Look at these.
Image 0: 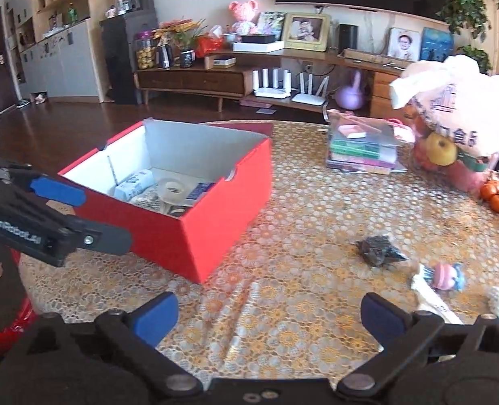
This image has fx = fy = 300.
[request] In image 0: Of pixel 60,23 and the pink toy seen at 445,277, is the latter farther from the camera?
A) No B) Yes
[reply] A) No
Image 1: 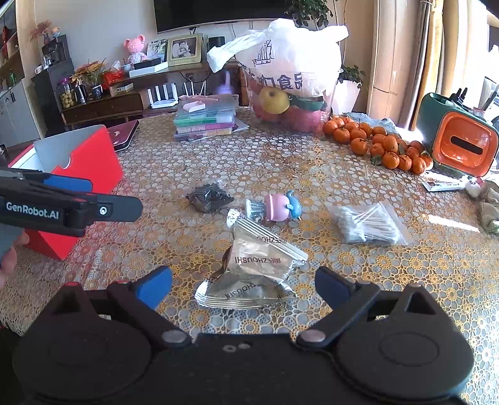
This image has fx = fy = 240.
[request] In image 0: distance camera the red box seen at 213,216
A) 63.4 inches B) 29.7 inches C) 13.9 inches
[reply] C) 13.9 inches
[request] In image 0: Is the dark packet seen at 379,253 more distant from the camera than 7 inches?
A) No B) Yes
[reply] B) Yes
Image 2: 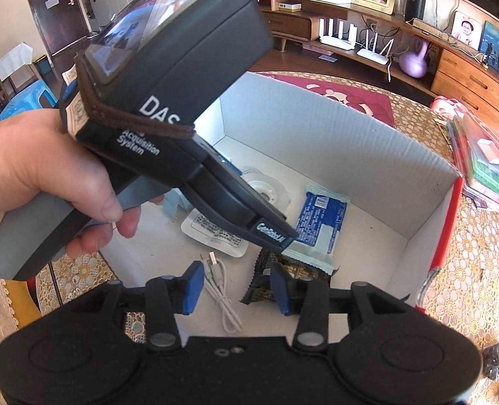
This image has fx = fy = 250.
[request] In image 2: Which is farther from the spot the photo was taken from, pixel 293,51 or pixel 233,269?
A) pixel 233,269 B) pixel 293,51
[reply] B) pixel 293,51
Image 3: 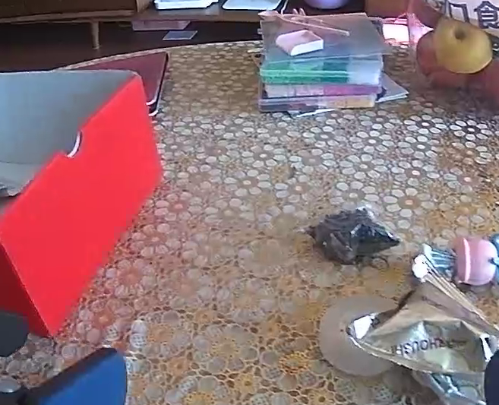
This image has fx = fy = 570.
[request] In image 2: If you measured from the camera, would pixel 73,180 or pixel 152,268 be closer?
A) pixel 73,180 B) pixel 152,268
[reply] A) pixel 73,180
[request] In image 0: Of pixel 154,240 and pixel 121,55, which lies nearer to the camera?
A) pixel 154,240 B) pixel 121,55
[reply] A) pixel 154,240
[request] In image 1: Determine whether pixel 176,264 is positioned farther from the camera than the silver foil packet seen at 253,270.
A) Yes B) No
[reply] A) Yes
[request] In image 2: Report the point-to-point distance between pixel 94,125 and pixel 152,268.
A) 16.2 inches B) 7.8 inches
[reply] B) 7.8 inches
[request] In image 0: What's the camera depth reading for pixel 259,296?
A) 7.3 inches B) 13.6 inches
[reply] B) 13.6 inches
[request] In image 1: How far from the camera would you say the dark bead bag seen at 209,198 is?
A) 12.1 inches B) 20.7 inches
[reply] A) 12.1 inches
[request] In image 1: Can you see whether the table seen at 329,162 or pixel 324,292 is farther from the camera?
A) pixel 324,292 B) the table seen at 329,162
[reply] B) the table seen at 329,162
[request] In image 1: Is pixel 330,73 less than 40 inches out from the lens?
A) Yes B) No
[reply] A) Yes
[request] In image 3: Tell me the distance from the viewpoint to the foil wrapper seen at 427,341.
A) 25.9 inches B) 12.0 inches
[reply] B) 12.0 inches
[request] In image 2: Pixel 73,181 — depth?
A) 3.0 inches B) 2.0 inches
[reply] A) 3.0 inches
